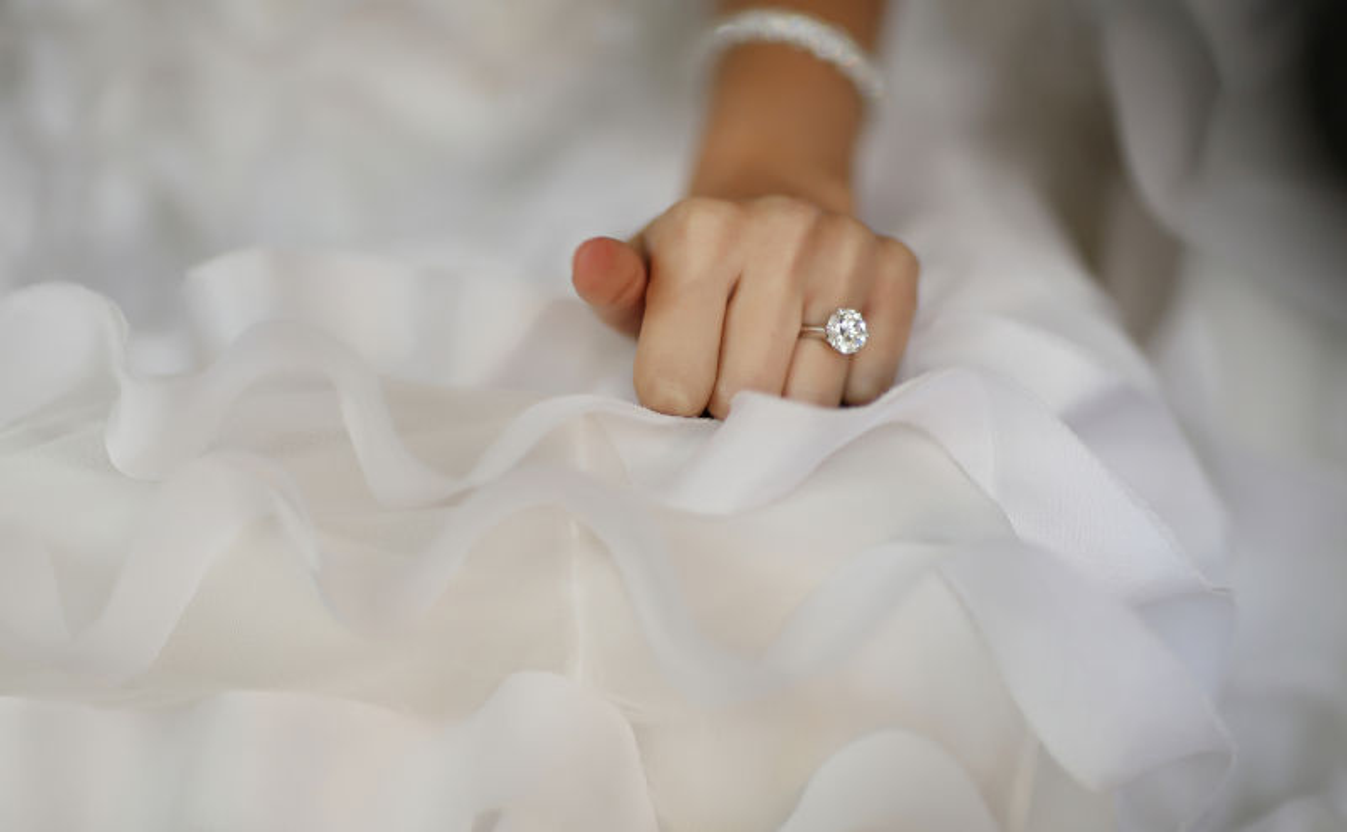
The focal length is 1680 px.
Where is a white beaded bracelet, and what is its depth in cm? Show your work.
Location: (802, 39)
Edge pixels: (723, 19), (883, 74)
Size in pixels = √((883 − 723)² + (74 − 19)²) = 169 px
Real size ≈ 6.2 cm
Distance = focal length × real size ÷ size in pixels = 1680 × 6.2 ÷ 169 = 61.6 cm
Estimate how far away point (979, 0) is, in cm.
68.1
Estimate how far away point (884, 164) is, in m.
0.639
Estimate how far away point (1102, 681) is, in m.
0.395
